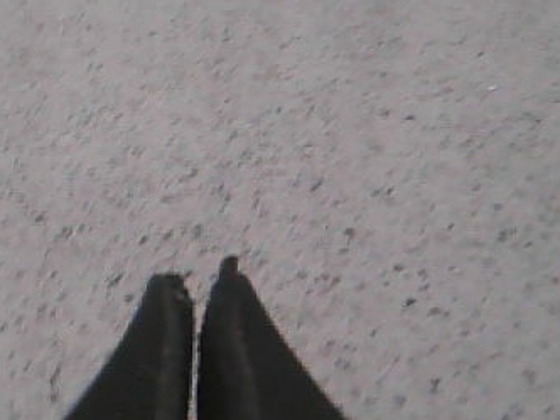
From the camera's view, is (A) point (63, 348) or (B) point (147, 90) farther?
(B) point (147, 90)

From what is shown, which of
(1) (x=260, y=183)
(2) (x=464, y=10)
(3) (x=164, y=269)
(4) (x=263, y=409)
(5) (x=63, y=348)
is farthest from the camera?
(2) (x=464, y=10)

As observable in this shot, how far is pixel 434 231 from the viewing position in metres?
0.25

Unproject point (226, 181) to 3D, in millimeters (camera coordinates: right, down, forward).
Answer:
(-17, -9, 263)

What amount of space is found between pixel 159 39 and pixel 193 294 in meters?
0.26

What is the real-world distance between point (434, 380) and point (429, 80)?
0.15 meters

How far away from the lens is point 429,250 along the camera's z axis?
242mm

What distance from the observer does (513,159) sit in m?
0.28

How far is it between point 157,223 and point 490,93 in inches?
5.77

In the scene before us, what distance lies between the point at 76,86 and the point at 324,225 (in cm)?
12.0

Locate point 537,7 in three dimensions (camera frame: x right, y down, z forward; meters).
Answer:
(0.120, -0.095, 0.395)

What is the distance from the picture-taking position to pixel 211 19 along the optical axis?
36.7 cm

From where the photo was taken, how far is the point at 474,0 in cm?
39.8

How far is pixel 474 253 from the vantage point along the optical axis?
0.24 metres

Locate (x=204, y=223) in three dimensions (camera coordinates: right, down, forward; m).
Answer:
(-0.022, 0.004, 0.245)

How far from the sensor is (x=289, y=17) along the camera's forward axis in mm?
373

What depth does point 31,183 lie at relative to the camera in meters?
0.26

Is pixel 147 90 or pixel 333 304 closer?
pixel 333 304

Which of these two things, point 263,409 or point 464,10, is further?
point 464,10

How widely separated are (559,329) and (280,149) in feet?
0.34

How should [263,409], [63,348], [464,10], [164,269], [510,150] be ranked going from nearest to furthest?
[263,409] < [63,348] < [164,269] < [510,150] < [464,10]

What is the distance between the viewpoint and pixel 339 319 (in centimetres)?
21.7

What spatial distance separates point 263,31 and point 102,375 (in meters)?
0.29
